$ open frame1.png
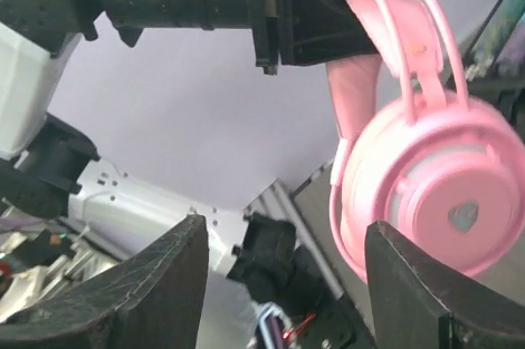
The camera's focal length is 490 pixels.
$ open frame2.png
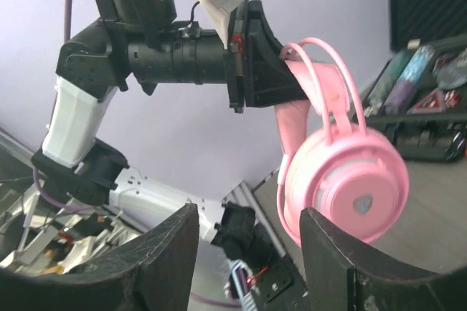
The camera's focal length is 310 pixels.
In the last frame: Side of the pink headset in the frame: right.
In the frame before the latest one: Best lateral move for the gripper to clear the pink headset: left.
